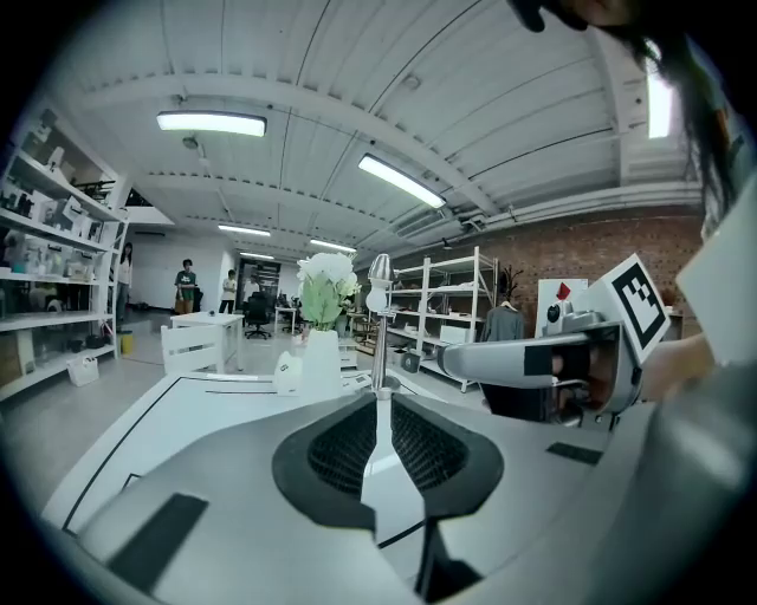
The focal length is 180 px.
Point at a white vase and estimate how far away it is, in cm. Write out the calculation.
Position in the image: (319, 383)
Opposite edges: (303, 366), (340, 366)
Apparent size = 340 - 303 = 37 px
Physical size ~ 6.1 cm
Depth = focal length * physical size / apparent size = 180 * 6.1 / 37 = 29.7 cm
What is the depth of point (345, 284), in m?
0.30
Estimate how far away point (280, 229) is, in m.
4.03
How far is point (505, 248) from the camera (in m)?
2.34
